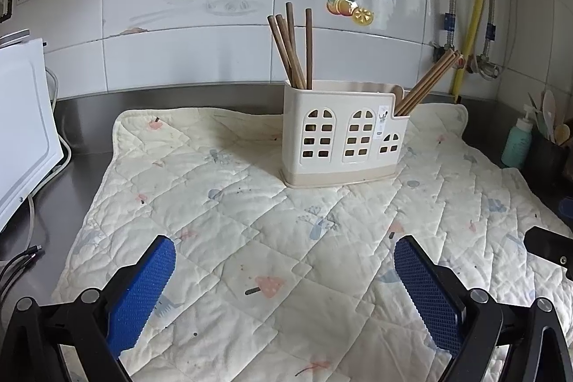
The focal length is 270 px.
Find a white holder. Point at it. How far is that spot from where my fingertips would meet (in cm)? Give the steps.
Where the fingertips would meet: at (284, 231), depth ≈ 13.1 cm
White holder: at (342, 135), depth ≈ 36.7 cm
Ahead = object depth - fingertip depth = 36.7 - 13.1 = 23.6 cm
Right of the fingertips ≈ 7.9 cm
Down from the fingertips ≈ -7.0 cm
Total distance = sqrt(ahead^2 + right^2 + down^2) = sqrt(23.6^2 + 7.9^2 + (-7.0)^2) = 25.9 cm
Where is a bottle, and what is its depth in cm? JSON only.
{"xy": [518, 141], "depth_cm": 47.0}
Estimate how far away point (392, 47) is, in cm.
50.8
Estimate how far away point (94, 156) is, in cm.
46.7
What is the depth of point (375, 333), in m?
0.19
